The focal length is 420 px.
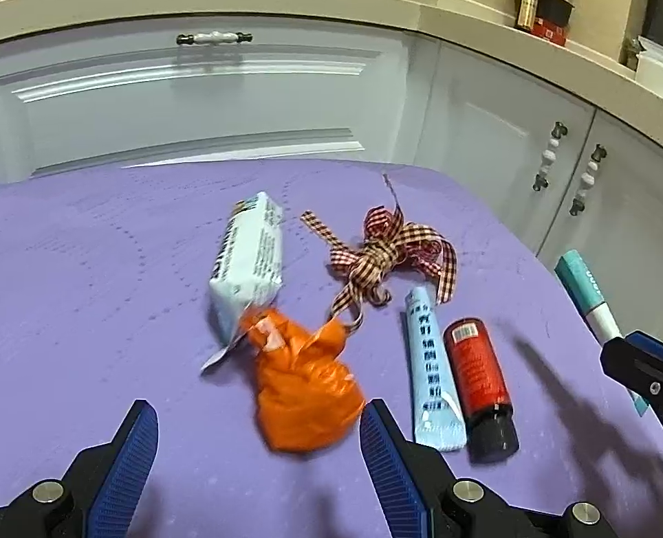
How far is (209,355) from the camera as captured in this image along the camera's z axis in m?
0.19

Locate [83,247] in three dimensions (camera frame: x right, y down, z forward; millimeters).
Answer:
(-159, -17, 241)

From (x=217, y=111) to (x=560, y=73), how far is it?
1.800ft

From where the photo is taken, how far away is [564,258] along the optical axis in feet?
0.64

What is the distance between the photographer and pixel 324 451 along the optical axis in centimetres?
16.4

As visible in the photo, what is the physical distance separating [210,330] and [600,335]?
0.20 meters

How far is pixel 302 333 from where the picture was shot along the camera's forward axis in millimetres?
170

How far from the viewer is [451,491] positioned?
76 mm

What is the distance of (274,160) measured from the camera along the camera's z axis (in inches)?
14.72

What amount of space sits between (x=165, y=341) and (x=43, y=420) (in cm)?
7.2

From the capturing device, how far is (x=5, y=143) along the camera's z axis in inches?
18.95

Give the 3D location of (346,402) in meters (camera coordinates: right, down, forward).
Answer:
(0.006, 0.049, 0.153)

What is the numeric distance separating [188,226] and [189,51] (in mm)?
441

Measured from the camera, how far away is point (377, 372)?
0.20 meters

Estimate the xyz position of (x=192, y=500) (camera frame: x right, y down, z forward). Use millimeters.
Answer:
(-50, 87, 135)

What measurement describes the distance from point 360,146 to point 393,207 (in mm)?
577

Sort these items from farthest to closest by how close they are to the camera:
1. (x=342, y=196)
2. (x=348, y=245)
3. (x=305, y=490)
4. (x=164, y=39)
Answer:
1. (x=164, y=39)
2. (x=342, y=196)
3. (x=348, y=245)
4. (x=305, y=490)

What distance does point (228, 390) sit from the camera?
0.588ft

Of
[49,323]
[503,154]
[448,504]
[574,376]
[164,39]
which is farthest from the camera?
[503,154]

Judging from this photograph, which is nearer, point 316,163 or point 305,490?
point 305,490

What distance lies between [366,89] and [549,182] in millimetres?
388

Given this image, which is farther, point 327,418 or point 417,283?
point 417,283

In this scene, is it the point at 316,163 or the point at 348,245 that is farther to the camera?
the point at 316,163
